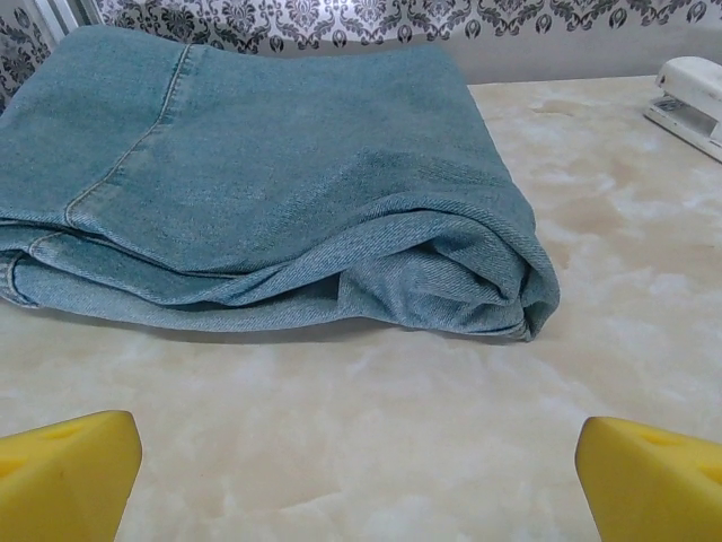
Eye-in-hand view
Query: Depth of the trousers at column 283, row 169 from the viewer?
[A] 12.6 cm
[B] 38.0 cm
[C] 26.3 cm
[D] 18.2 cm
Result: [C] 26.3 cm
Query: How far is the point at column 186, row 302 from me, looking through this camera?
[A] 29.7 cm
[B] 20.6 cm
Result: [B] 20.6 cm
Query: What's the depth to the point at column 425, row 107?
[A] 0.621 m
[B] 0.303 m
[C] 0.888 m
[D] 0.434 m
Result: [B] 0.303 m
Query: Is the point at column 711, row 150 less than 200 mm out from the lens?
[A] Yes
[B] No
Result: [B] No
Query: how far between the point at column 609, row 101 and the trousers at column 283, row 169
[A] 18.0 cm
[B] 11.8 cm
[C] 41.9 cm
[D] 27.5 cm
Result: [D] 27.5 cm
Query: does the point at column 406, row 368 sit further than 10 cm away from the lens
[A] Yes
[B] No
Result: [A] Yes
